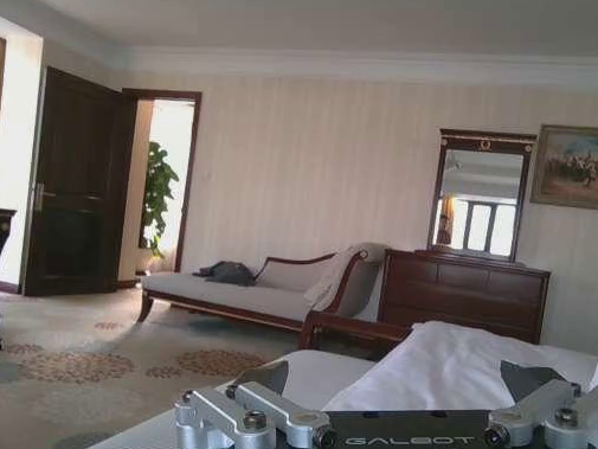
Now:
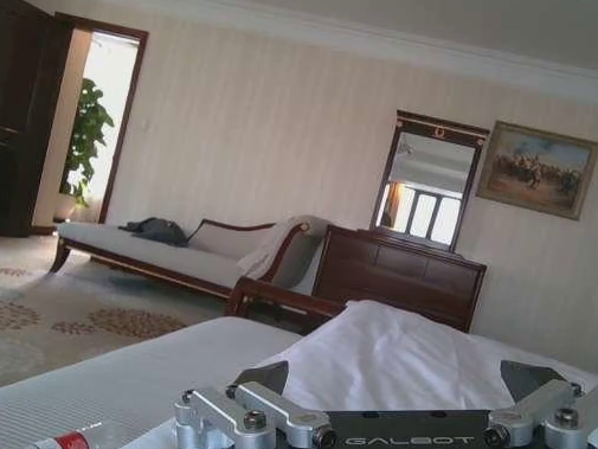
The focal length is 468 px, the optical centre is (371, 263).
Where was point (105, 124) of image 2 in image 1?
[172, 180]
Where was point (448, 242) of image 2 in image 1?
[507, 252]
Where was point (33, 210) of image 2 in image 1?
[118, 266]
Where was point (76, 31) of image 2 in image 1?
[140, 102]
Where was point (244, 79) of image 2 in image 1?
[291, 122]
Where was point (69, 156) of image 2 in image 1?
[143, 214]
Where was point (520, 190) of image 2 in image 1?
[576, 190]
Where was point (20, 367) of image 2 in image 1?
[124, 413]
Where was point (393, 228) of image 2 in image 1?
[450, 244]
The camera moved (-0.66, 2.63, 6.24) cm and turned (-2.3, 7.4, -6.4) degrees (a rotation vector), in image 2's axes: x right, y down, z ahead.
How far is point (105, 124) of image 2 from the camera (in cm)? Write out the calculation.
In image 1: (172, 180)
Lens distortion: small
Without the rotation = (172, 180) rotated by (2.3, -7.4, 6.4) degrees = (107, 127)
Disparity in y = 127 - 124 = 3 px, too small to triangulate
Estimated depth ≈ 477.9 cm
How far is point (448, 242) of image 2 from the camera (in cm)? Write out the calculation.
In image 1: (507, 252)
Lens distortion: small
Without the rotation = (507, 252) rotated by (2.3, -7.4, 6.4) degrees = (445, 245)
Disparity in x = 445 - 448 = -3 px, too small to triangulate
Estimated depth ≈ 365.4 cm
